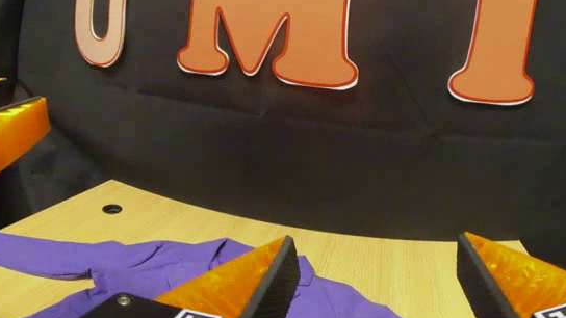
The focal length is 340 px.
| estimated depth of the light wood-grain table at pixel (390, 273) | 0.600 m |
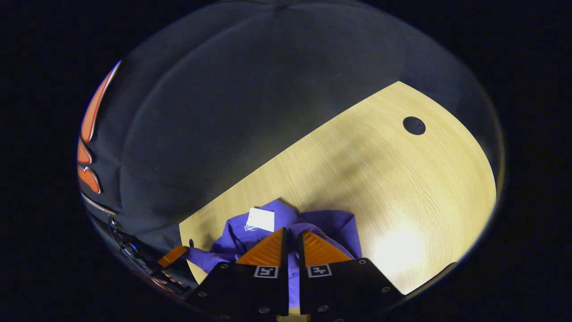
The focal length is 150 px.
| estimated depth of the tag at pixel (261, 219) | 0.280 m |
